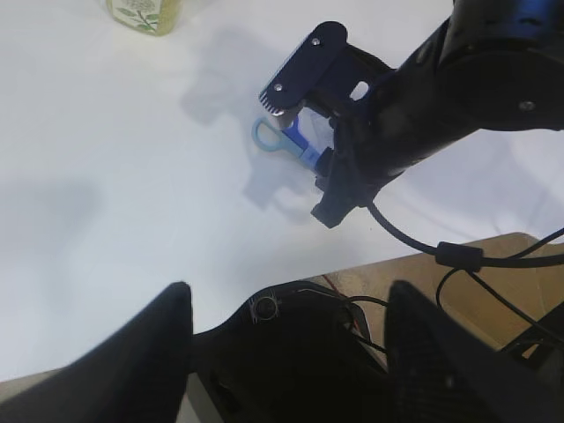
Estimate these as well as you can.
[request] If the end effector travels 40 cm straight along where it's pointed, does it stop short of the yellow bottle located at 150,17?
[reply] no
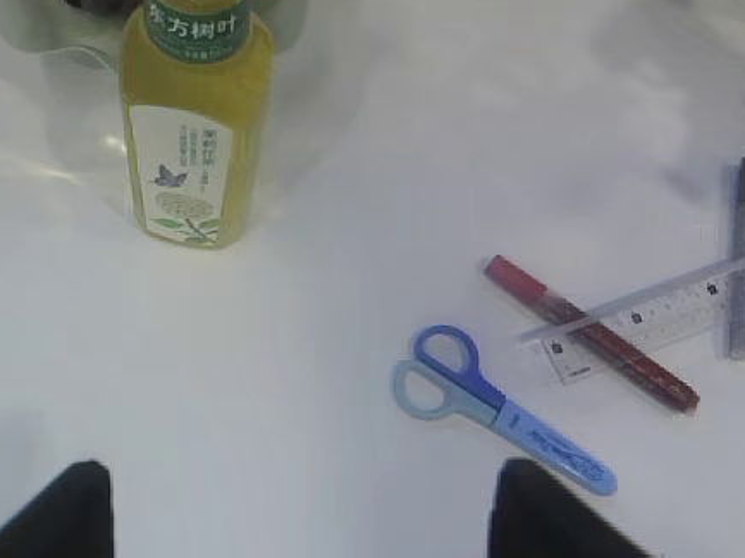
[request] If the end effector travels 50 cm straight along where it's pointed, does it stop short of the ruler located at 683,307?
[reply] no
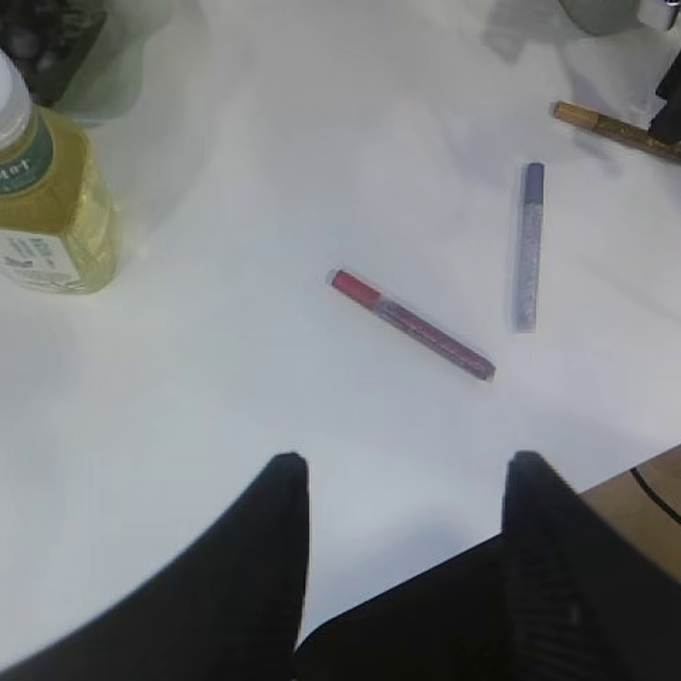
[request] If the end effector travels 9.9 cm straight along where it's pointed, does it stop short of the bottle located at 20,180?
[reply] yes
